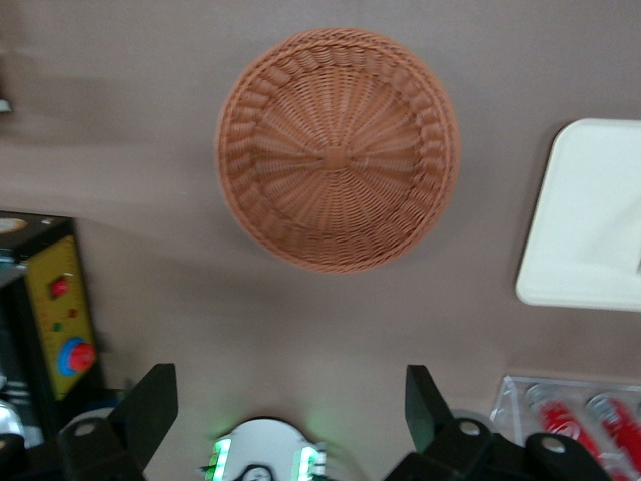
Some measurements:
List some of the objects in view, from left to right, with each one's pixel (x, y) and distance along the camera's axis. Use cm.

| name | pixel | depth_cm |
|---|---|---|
| black and yellow machine | [50, 371] | 54.8 |
| round wicker basket | [338, 149] | 50.1 |
| clear plastic container | [524, 407] | 63.9 |
| red soda can | [554, 415] | 58.4 |
| white device | [583, 250] | 55.2 |
| red soda can | [614, 415] | 61.8 |

